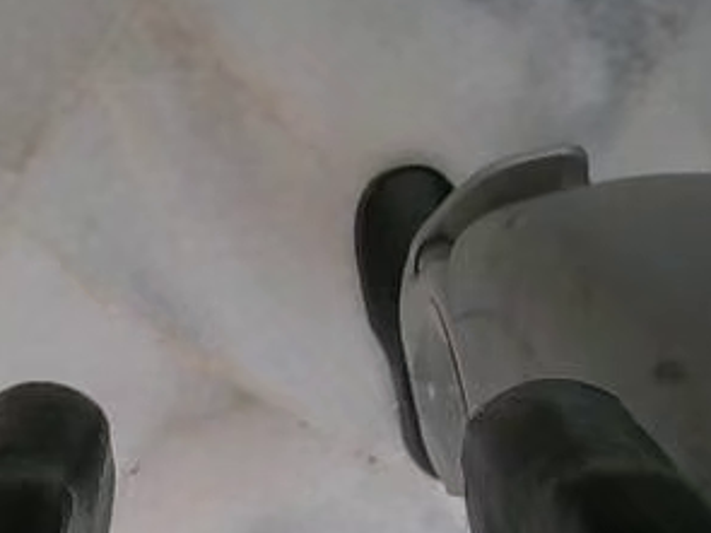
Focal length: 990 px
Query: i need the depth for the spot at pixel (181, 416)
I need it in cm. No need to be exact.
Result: About 59cm
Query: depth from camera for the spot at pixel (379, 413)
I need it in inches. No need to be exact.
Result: About 24in
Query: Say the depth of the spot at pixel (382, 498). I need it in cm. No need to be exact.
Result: About 61cm
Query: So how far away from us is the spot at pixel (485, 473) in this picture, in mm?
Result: About 99mm
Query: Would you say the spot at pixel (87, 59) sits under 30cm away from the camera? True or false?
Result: False
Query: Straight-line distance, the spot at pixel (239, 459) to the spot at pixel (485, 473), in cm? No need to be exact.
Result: About 51cm
